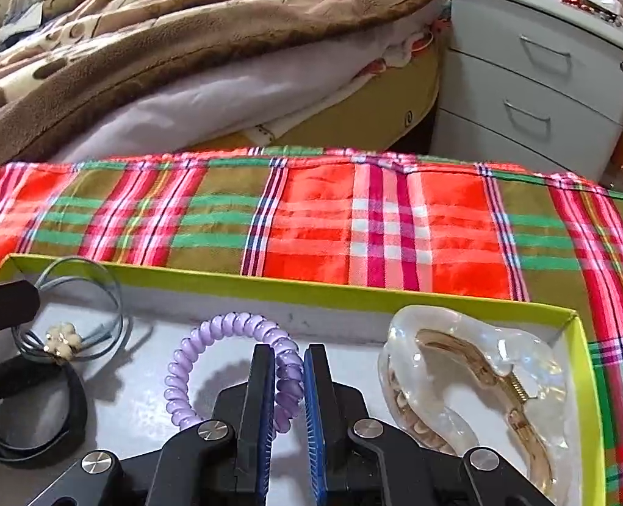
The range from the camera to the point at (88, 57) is 14.3 in.
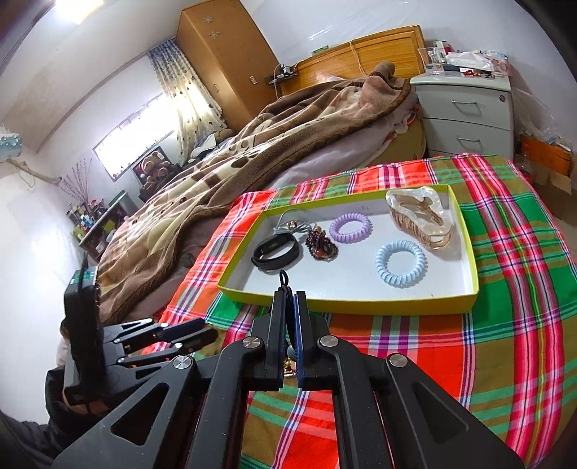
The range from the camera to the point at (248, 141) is 42.0 in.
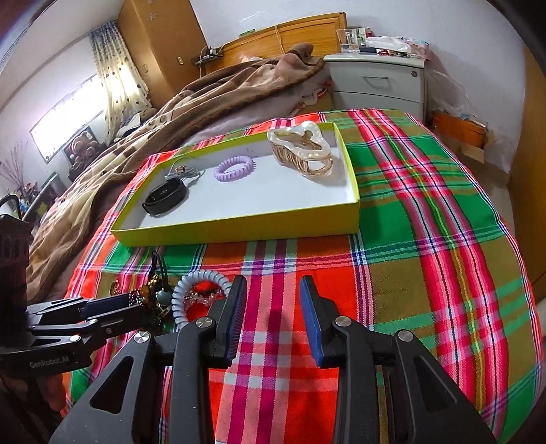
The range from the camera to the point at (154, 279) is 6.5 in.
